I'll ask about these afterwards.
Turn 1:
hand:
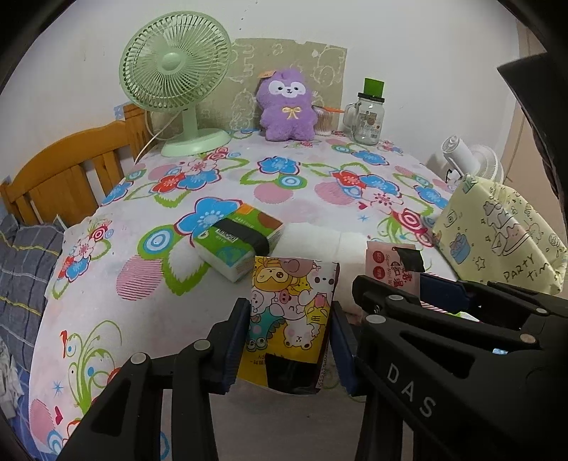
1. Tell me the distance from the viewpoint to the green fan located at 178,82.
266 millimeters
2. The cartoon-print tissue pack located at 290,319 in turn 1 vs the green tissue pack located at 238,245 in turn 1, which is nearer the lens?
the cartoon-print tissue pack
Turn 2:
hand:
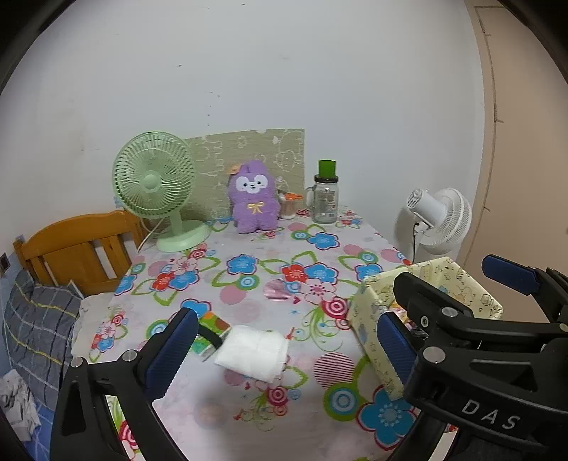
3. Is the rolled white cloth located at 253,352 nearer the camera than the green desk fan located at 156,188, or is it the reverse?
the rolled white cloth
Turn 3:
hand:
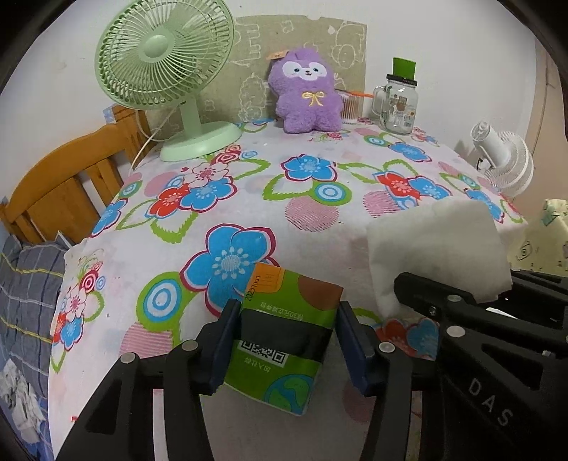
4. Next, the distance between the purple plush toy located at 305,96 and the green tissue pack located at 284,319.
399 millimeters
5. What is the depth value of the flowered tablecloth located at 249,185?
257 millimeters
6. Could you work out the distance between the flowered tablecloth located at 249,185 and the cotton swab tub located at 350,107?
340 millimeters
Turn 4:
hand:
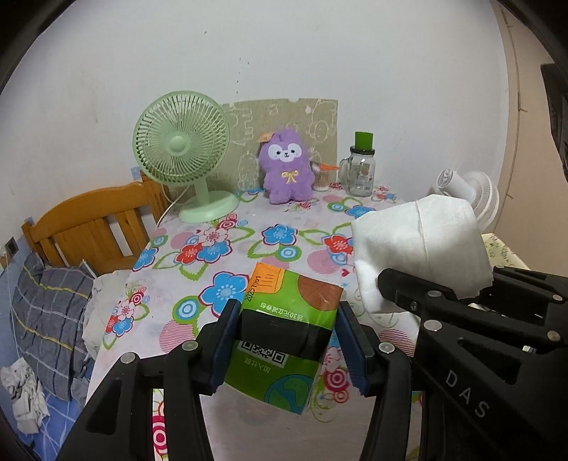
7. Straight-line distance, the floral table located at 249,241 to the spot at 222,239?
61 millimeters
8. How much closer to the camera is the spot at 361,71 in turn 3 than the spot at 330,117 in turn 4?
187 millimeters
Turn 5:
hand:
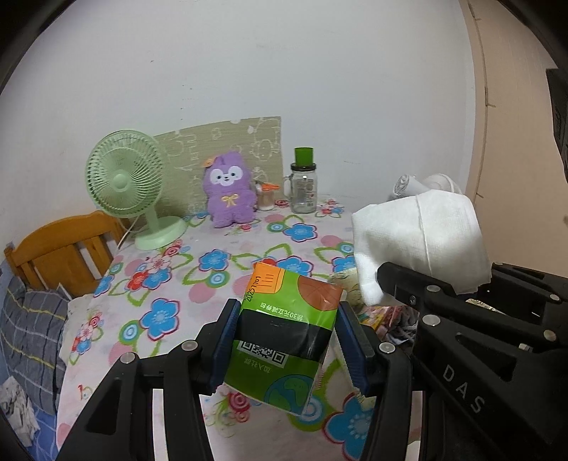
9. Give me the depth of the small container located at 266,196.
636 millimeters
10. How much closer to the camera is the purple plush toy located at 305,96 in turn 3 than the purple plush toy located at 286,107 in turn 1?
89 millimeters
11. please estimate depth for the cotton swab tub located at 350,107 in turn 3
404 millimeters
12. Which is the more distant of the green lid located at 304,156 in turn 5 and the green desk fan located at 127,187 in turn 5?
the green lid
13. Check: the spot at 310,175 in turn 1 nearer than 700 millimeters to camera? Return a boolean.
true
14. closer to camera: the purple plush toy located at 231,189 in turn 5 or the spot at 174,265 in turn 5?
the spot at 174,265 in turn 5
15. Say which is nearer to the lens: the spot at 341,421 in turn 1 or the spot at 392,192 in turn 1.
the spot at 341,421 in turn 1
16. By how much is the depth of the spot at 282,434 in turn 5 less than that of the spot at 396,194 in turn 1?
138 millimeters
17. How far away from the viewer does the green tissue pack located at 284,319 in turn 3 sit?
103 millimeters
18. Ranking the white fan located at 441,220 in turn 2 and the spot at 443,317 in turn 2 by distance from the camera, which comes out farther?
the white fan located at 441,220 in turn 2
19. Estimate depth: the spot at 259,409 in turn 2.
217 millimeters
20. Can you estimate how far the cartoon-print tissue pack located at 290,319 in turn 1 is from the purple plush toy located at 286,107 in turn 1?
483 millimeters
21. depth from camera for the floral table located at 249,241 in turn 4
440 millimeters
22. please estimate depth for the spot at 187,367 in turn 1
62 millimeters
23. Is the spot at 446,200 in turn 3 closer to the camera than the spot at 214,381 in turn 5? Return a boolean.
false
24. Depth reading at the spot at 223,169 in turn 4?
631 millimeters
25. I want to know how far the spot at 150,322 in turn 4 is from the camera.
276 millimeters
